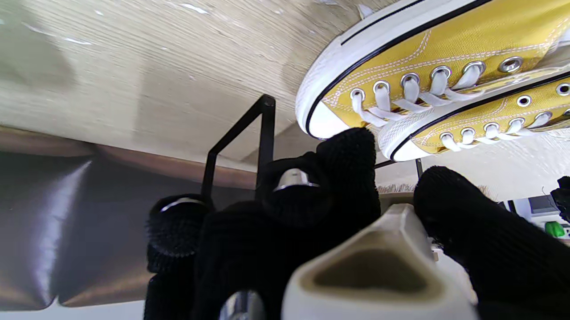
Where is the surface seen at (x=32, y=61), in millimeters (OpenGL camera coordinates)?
(-218, 81, -200)

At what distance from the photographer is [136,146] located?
1.194 ft

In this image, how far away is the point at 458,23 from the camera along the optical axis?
0.13 meters

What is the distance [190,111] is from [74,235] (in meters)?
0.27

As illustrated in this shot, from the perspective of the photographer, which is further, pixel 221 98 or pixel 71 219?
pixel 71 219

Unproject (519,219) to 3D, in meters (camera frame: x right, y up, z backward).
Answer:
(0.058, -0.016, -0.061)

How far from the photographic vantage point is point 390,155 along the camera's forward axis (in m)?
0.27

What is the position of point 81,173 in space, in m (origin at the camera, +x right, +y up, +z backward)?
(-0.315, -0.024, -0.362)

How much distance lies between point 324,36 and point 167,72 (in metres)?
0.14

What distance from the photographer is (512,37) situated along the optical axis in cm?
12.2

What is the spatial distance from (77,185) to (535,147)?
0.69 metres

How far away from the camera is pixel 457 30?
12.9 centimetres

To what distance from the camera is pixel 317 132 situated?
0.22m

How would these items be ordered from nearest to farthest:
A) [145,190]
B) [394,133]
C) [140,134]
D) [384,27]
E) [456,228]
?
[456,228] < [384,27] < [394,133] < [140,134] < [145,190]

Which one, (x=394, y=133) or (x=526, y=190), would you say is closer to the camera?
(x=394, y=133)

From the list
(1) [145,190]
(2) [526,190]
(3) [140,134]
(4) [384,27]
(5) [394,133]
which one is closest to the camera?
(4) [384,27]

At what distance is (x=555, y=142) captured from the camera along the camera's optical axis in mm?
351

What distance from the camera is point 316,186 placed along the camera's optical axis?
61 mm

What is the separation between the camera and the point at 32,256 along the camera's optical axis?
0.32 meters

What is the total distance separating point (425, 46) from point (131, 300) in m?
0.48

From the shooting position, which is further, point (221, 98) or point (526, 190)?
point (526, 190)

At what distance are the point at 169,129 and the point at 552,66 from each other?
35.4 cm

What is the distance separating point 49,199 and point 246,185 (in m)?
0.30
